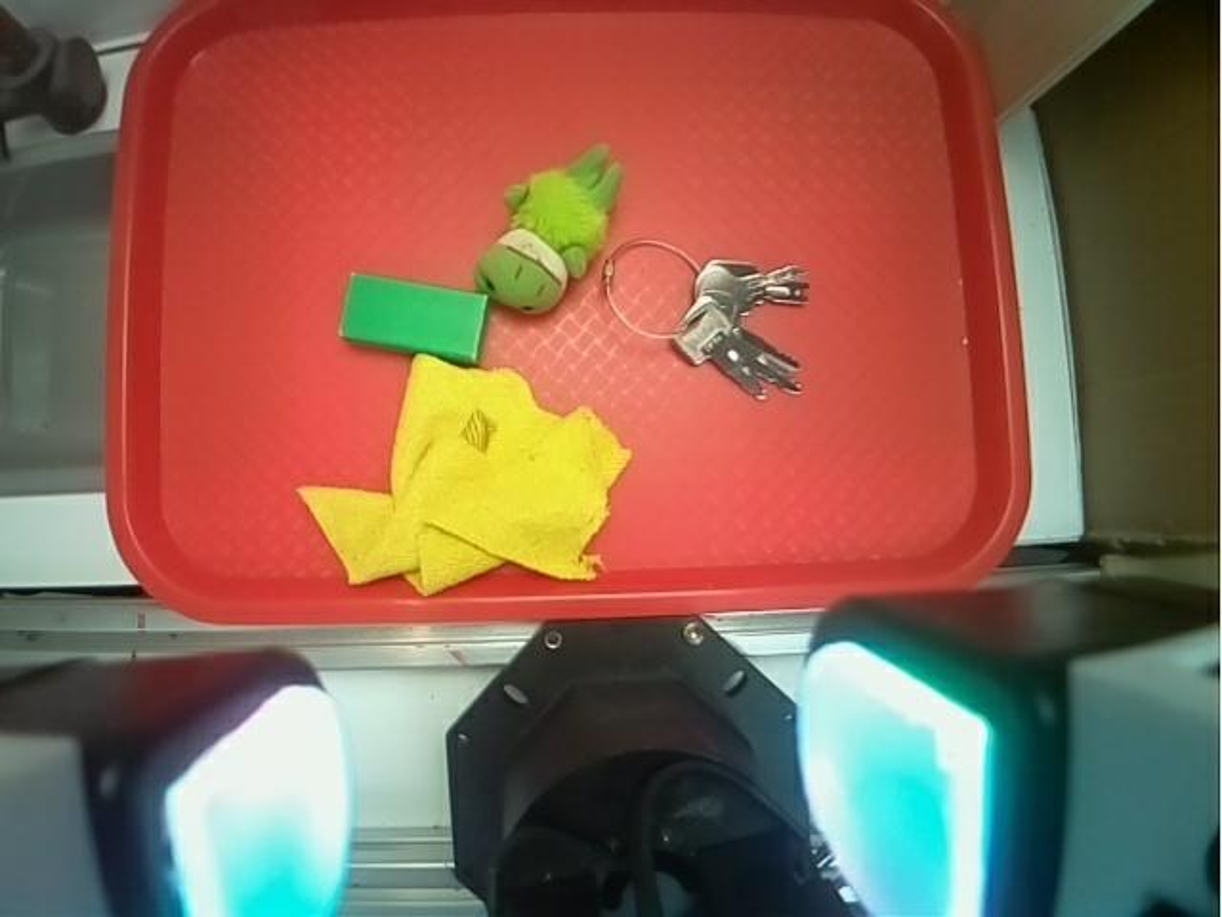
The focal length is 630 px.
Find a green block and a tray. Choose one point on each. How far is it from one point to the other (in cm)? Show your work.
Green block: at (411, 316), depth ≈ 26.5 cm
Tray: at (841, 115), depth ≈ 29.0 cm
Offset in the image plane ≈ 22.1 cm
Depth offset = 29.0 - 26.5 = 2.5 cm
Straight-line distance = √(offset in the image plane² + depth offset²) = √(22.1² + 2.5²) = 22.2 cm
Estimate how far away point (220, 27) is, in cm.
28.0
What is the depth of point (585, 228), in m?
0.26
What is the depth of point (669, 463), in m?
0.28
